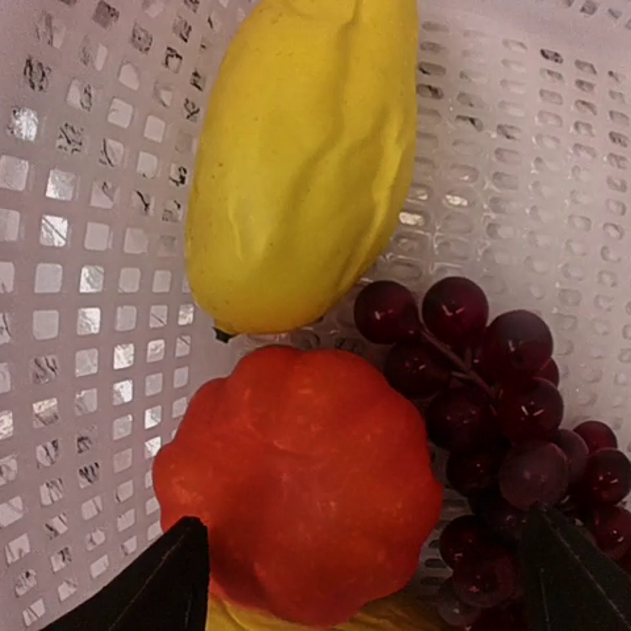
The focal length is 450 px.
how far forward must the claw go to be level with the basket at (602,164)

Around 10.3 cm to go.

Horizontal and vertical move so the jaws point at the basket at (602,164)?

Translate 9.7 cm right and 7.2 cm up.

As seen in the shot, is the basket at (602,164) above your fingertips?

Yes.

